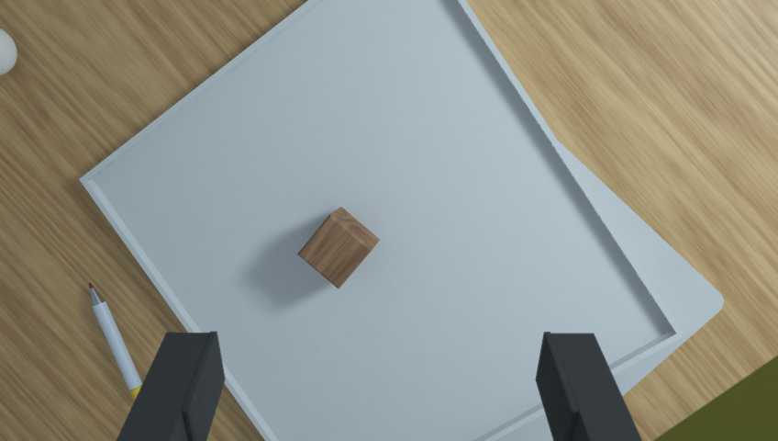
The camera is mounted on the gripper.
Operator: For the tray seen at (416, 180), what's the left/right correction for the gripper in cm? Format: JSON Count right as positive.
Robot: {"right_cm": 2.3}
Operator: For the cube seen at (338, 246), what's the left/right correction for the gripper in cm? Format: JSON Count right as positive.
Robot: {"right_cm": -2.8}
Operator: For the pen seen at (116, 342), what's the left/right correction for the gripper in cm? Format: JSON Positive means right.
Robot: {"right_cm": -19.9}
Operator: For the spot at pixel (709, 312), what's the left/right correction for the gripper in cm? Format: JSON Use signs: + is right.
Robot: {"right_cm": 21.4}
